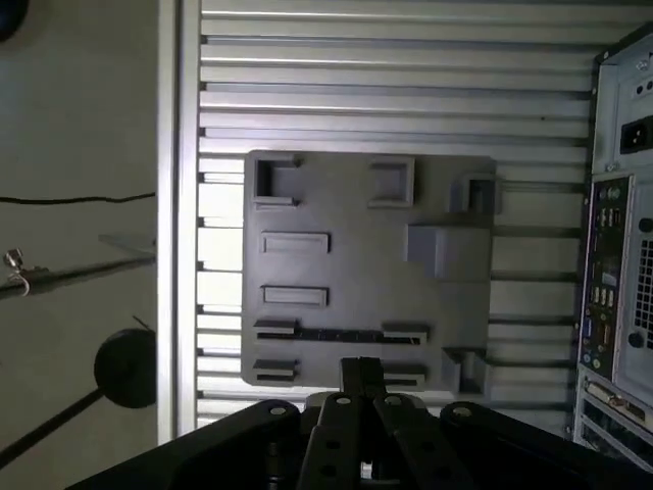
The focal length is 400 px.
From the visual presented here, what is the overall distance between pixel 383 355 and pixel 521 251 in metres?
0.153

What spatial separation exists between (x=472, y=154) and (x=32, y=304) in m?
1.332

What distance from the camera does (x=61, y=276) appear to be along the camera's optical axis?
50.6 cm

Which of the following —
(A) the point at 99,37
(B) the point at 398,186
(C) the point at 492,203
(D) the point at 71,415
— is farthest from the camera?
(A) the point at 99,37

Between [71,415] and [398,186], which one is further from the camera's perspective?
[71,415]

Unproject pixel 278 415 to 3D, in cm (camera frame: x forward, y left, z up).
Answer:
(10.9, 1.3, -4.5)

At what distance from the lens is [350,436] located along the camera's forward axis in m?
0.096

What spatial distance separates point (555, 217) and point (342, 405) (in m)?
0.315

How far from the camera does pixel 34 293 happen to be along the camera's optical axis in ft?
1.510

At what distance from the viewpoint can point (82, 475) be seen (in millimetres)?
1230

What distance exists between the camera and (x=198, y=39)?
0.350 meters

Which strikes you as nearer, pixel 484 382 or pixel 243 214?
pixel 484 382

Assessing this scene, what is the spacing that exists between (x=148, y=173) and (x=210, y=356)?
93.6cm

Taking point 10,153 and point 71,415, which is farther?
point 10,153

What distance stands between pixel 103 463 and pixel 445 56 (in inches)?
56.75

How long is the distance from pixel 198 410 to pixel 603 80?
455 millimetres

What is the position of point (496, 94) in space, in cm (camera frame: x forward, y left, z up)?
(34.4, -14.6, 13.3)

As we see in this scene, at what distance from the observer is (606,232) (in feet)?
1.042

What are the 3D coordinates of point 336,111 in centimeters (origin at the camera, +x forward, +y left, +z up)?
(35.0, -0.8, 11.9)

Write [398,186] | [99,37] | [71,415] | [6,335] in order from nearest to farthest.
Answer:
[398,186] < [71,415] < [99,37] < [6,335]

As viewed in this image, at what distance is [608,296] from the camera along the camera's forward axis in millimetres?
313

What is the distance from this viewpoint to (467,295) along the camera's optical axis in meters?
0.352

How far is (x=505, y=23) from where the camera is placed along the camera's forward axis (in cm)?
34.0
